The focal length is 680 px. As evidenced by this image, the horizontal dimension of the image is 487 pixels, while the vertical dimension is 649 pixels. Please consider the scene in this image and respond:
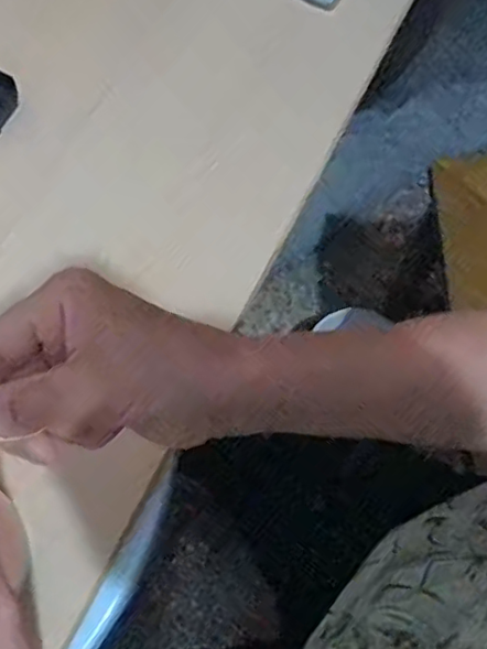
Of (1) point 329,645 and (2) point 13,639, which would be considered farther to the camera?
(1) point 329,645

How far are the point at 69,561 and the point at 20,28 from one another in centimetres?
79.9

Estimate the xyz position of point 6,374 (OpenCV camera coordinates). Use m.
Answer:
(-0.103, 0.022, 0.299)

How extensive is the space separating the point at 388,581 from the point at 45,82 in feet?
2.82

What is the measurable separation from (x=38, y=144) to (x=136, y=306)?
30.2 cm

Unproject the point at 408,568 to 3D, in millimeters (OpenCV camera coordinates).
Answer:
(115, 171, 463)

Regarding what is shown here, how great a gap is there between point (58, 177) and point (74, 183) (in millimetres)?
14

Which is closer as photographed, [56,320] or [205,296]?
[56,320]

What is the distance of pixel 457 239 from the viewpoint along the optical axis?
91.4cm

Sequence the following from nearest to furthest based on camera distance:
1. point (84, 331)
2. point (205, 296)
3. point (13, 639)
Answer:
point (13, 639) < point (84, 331) < point (205, 296)

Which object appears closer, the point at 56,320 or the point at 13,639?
the point at 13,639

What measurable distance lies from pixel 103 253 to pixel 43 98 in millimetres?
600

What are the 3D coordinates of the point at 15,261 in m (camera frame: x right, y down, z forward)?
(-0.174, -0.047, 0.534)

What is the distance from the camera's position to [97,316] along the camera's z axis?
297mm

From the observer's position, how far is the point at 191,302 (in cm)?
52.9

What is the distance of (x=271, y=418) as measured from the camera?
0.33 meters

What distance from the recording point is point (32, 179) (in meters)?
0.54

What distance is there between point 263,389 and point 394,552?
23.5cm

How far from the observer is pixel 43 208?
1.766 ft

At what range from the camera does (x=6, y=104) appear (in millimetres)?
577

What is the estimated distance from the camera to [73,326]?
29.8 cm

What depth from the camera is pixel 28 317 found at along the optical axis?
0.30 metres

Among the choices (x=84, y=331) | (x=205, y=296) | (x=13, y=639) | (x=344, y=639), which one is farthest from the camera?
(x=205, y=296)
